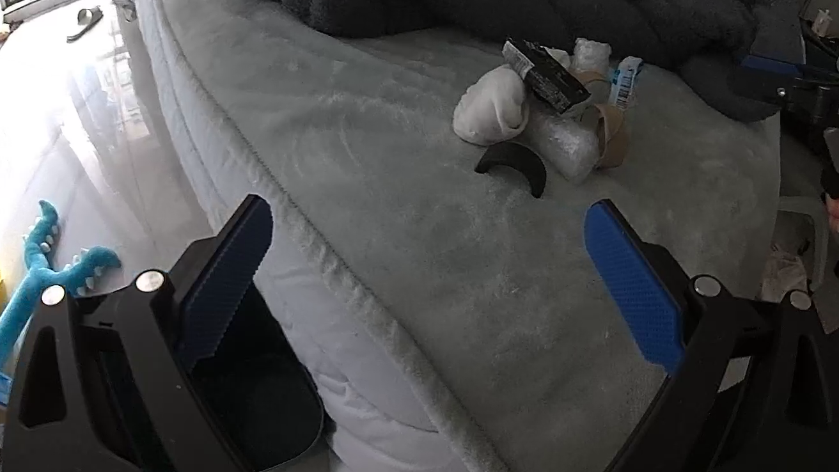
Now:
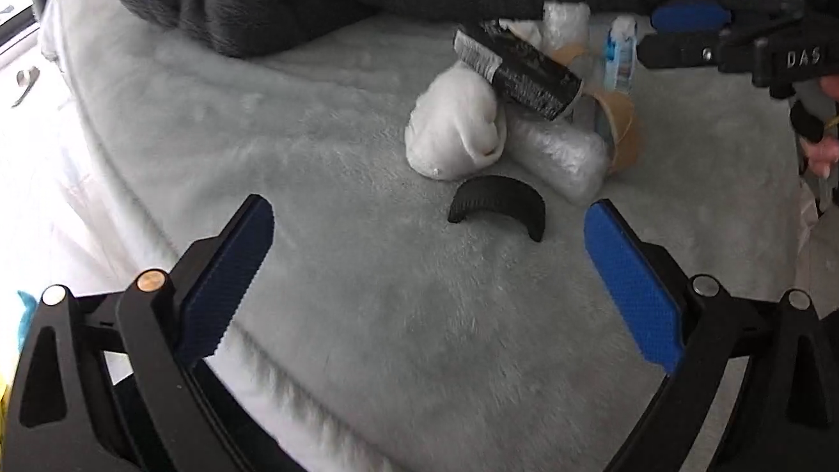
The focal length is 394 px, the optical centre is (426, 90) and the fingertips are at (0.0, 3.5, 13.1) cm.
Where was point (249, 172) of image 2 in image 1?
[334, 112]
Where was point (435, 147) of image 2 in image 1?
[476, 116]
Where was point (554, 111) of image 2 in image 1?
[564, 106]
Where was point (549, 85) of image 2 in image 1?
[565, 90]
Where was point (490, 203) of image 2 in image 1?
[508, 161]
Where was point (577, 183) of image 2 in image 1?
[572, 161]
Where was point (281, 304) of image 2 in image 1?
[341, 200]
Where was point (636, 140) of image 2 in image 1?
[627, 150]
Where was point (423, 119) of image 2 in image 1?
[470, 98]
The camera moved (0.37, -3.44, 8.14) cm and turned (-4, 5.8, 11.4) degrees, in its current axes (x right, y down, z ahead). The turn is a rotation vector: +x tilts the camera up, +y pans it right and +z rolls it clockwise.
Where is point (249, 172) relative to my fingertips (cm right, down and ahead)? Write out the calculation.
Same point in image 1: (334, 112)
Lens distortion: too large to triangulate
Depth ≈ 21.1 cm
Right of the camera ≈ -10.3 cm
Down from the camera ≈ 4.8 cm
From the fingertips = (right, down, depth) - fingertips = (-10.3, 4.8, 21.1) - (0.0, 3.5, 13.1) = (-10.3, 1.3, 8.0) cm
Between the fingers? no
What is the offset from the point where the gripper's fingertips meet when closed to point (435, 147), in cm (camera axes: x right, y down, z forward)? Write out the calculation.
Same point in image 1: (476, 116)
Lens distortion: small
Without the rotation = (476, 116) rotated by (4, -5.8, -11.4) degrees = (437, 82)
Shift in y = 82 - 147 = -65 px
Pixels from centre = 82 - 90 = -8 px
Depth = (focal length · move down - pixels from centre · move ahead) / shift = (394 · (-3.44) - (-8) · 8.14) / (-65) = (-1355.36 - (-65.12)) / (-65) = -1290.24 / (-65) = 19.8 cm
Right of the camera = (x - centre x) · depth / focal length = (435 - 426) · 19.8 / 394 = 0.5 cm
Down from the camera = (y - centre y) · depth / focal length = (147 - 90) · 19.8 / 394 = 2.9 cm
From the fingertips = (right, down, depth) - fingertips = (0.5, 2.9, 19.8) - (0.0, 3.5, 13.1) = (0.5, -0.6, 6.7) cm
Between the fingers? no
